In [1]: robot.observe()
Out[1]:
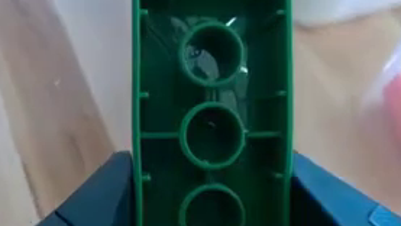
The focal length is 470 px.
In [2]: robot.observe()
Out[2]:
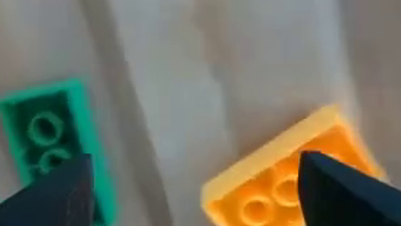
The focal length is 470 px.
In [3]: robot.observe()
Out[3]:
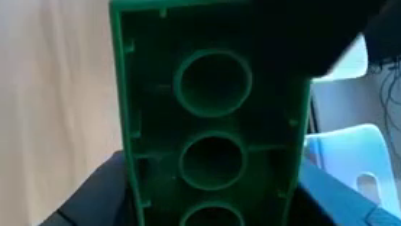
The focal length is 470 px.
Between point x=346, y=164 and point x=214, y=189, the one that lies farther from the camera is point x=346, y=164.
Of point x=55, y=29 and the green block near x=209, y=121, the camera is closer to the green block near x=209, y=121.
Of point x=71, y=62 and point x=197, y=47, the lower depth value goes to point x=197, y=47.
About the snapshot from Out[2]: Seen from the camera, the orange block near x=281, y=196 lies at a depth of 19.5 centimetres.
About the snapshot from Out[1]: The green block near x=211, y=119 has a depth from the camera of 9.4 centimetres.
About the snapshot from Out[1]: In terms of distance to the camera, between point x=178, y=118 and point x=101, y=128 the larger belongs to point x=101, y=128.
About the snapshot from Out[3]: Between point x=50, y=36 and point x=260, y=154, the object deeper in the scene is point x=50, y=36.
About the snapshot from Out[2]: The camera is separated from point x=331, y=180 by 9.2 centimetres.
